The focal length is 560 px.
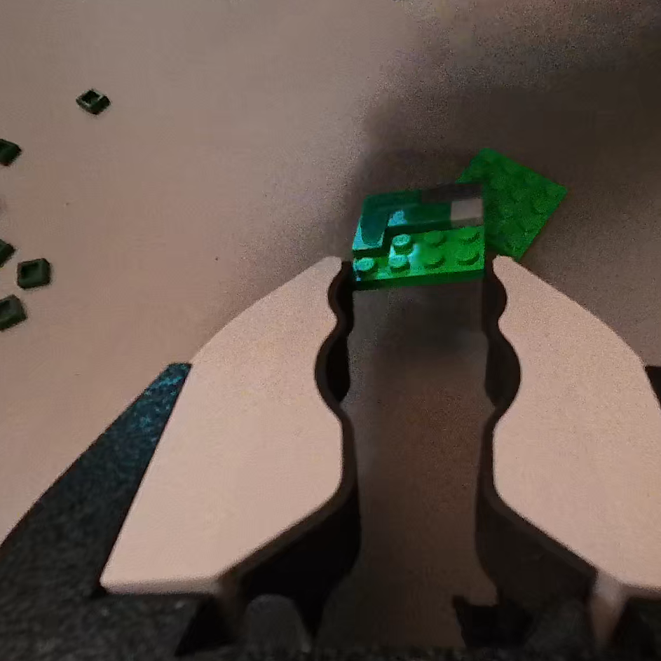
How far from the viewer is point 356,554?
8.0 cm

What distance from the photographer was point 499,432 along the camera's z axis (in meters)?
0.079

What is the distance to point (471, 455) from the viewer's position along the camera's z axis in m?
0.149

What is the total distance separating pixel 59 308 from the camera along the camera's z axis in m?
0.183

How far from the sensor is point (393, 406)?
15.7 cm

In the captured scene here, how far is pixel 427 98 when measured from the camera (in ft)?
0.655

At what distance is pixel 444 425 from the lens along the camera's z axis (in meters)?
0.153

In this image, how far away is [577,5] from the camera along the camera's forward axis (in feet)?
0.689

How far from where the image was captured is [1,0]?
0.244 metres

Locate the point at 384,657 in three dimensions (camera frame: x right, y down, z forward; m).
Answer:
(0.006, 0.031, 0.054)
